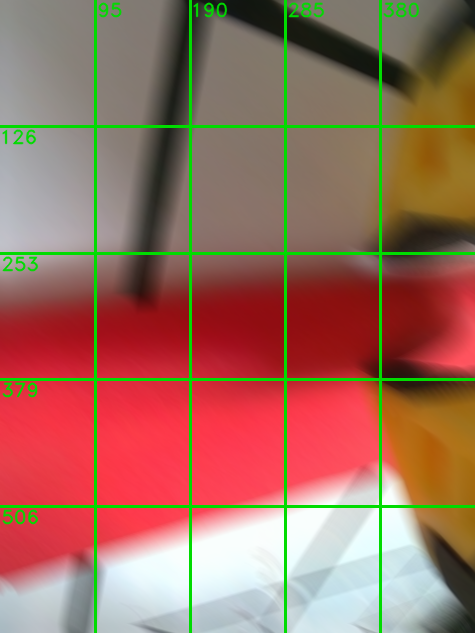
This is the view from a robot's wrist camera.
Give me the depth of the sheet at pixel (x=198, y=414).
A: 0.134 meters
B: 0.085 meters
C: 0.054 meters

B

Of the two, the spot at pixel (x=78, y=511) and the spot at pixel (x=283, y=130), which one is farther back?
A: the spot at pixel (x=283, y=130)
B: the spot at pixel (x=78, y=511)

B

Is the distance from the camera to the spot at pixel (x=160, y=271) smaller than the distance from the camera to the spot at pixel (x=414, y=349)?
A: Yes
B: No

A

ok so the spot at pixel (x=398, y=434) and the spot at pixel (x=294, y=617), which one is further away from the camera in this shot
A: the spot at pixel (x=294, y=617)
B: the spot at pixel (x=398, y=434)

A

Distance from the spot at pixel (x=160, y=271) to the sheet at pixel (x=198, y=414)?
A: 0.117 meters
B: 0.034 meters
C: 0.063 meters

B

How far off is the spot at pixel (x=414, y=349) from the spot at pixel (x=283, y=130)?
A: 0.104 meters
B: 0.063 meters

B

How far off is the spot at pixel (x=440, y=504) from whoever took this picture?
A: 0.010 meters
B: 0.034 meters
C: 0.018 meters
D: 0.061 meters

D

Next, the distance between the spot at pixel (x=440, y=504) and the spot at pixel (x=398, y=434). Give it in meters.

0.015 meters

